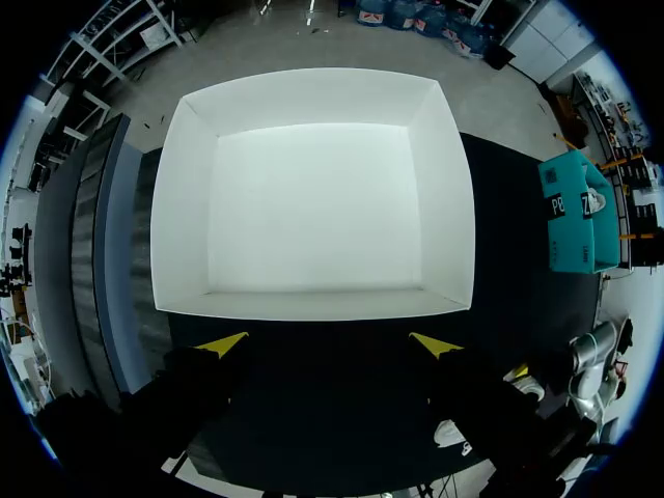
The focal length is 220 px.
Estimate the camera's range to the point at (304, 67).
A: 13.0 in B: 6.1 in
-> A: 13.0 in
From this vantage point, how far off is the point at (170, 263)?
A: 6.3 in B: 9.4 in
-> B: 9.4 in
Of the point at (210, 215) and the point at (229, 301), which lies nearer to the camera?
A: the point at (229, 301) B: the point at (210, 215)
-> A: the point at (229, 301)
What's the camera's distance to the point at (171, 130)?
A: 8.2 in B: 16.8 in
-> A: 8.2 in
